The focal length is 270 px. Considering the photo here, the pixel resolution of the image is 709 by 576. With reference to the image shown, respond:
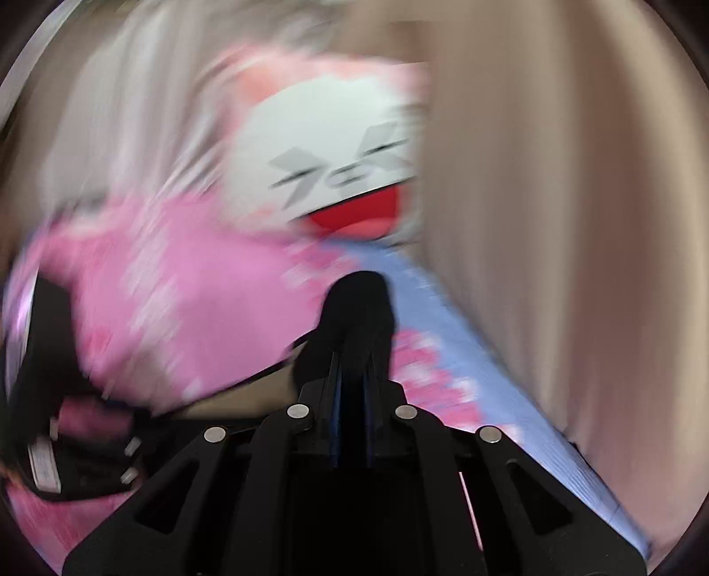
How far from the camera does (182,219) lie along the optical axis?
15.07 inches

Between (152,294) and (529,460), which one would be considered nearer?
(529,460)

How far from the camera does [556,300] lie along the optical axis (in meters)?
0.272

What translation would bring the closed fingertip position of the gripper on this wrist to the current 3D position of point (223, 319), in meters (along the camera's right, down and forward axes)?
(-0.150, 0.001, 0.155)

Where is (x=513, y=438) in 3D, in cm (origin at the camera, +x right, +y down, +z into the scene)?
(22.1, 21.0, 28.4)

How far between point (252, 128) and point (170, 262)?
22.6 cm

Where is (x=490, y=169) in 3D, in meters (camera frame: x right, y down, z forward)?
(0.183, -0.157, 0.307)

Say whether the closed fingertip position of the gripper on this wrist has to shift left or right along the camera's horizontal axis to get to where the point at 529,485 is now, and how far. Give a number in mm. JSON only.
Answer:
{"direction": "right", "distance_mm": 41}

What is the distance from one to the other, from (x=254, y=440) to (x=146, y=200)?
1.733 ft

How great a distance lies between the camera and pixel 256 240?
1.360ft

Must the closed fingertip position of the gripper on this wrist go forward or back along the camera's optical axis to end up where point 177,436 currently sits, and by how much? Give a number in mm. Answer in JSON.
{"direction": "forward", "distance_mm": 33}

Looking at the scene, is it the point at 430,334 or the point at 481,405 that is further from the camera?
the point at 430,334

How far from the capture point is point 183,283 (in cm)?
29.4

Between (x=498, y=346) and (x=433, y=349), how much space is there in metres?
0.118

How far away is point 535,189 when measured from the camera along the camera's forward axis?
0.844 ft

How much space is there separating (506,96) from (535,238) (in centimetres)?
19.1

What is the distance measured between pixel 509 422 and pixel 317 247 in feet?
1.355

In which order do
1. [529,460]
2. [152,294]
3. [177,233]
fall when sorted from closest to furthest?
1. [529,460]
2. [152,294]
3. [177,233]

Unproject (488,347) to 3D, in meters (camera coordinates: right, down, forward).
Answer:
(0.222, 0.100, 0.404)

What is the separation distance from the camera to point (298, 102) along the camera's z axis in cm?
31.9

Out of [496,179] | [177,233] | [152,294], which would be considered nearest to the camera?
[152,294]

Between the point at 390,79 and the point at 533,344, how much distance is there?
1.499 feet

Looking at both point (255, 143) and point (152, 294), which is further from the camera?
point (255, 143)

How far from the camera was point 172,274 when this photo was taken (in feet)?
0.973

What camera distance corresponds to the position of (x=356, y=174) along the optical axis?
1.243 feet

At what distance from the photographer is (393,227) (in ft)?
1.526

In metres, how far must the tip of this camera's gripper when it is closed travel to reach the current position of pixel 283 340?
0.186
